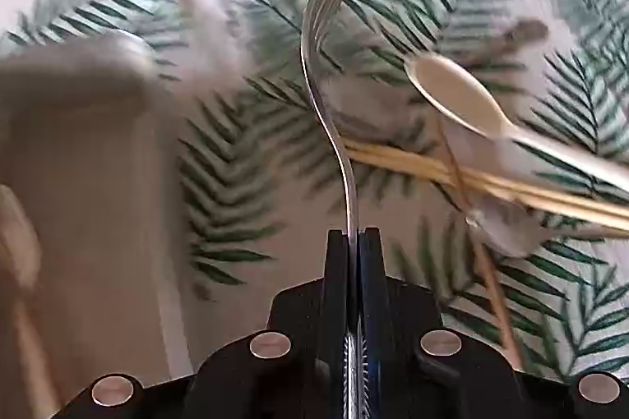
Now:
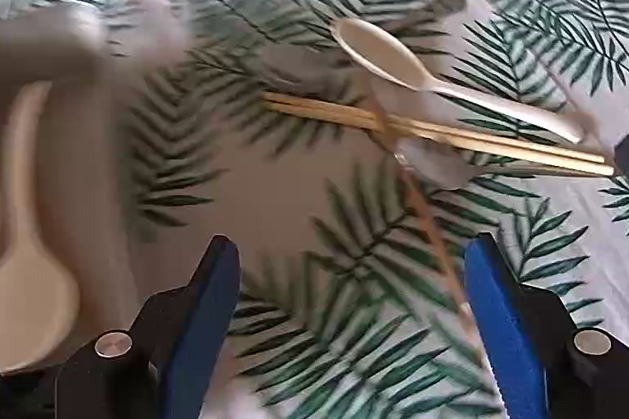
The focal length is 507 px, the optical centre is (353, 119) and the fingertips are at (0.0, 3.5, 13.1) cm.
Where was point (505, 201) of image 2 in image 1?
[572, 268]
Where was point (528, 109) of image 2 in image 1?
[604, 163]
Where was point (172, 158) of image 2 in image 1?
[227, 207]
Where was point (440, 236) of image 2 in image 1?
[505, 306]
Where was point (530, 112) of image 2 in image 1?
[607, 167]
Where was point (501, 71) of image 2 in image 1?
[581, 115]
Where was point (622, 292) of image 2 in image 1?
out of view
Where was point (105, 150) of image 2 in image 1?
[155, 193]
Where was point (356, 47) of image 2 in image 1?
[430, 88]
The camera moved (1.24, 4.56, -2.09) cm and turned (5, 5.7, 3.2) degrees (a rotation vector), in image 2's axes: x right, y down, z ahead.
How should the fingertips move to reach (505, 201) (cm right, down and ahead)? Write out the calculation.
Match in image 1: (572, 268)
Lens distortion: too large to triangulate
Depth ≈ 24.8 cm
Right of the camera ≈ 7.7 cm
Down from the camera ≈ 4.2 cm
Offset = (right, down, depth) - fingertips = (7.7, 4.2, 24.8) - (0.0, 3.5, 13.1) = (7.7, 0.7, 11.7) cm
Is that point where the fingertips would close? no
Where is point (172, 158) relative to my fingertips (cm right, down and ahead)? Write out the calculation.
Match in image 1: (227, 207)
Lens distortion: small
Corrected for the turn = (227, 207) rotated by (-5, -5.7, -3.2) degrees = (175, 266)
Disparity in y = 266 - 158 = 108 px
Pixels from centre = 266 - 119 = 147 px
Depth = (focal length × move down - pixels from centre × move ahead) / disparity = (507 × 4.56 - 147 × (-2.09)) / 108 = (2311.92 - (-307.23)) / 108 = 2619.15 / 108 = 24.3 cm
Right of the camera ≈ -9.1 cm
Down from the camera ≈ 2.0 cm
Offset = (right, down, depth) - fingertips = (-9.1, 2.0, 24.3) - (0.0, 3.5, 13.1) = (-9.1, -1.5, 11.2) cm
Is that point where the fingertips would close? no
